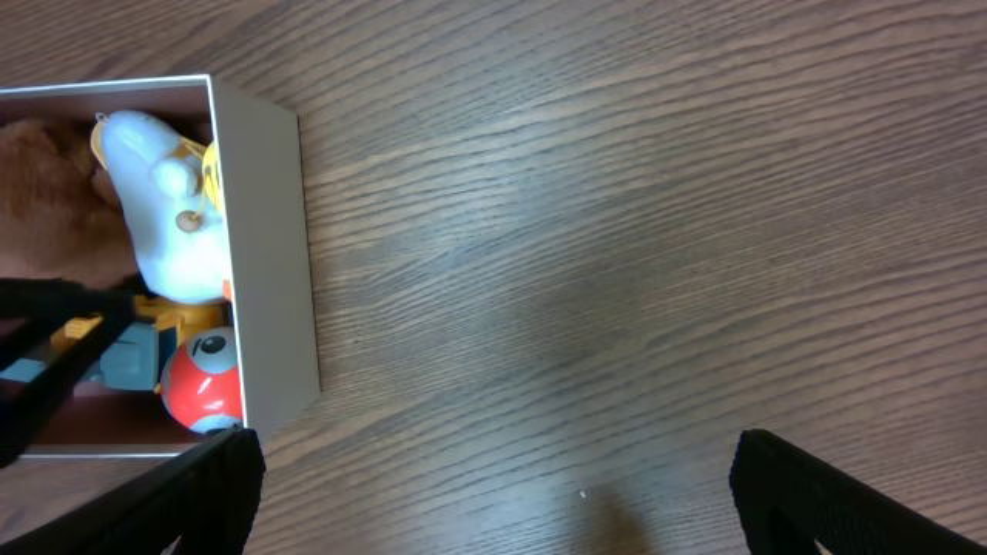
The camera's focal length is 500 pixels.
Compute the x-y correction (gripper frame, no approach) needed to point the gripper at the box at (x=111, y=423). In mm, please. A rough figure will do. 233 mm to the left, 138 mm down
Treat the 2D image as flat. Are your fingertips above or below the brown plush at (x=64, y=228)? Below
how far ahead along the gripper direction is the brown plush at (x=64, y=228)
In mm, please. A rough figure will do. 191 mm
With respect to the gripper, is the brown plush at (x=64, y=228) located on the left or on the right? Left
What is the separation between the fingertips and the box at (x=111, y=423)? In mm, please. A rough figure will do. 317 mm
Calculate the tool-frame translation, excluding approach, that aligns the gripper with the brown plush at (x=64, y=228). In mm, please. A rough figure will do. 240 mm to the left, 21 mm down
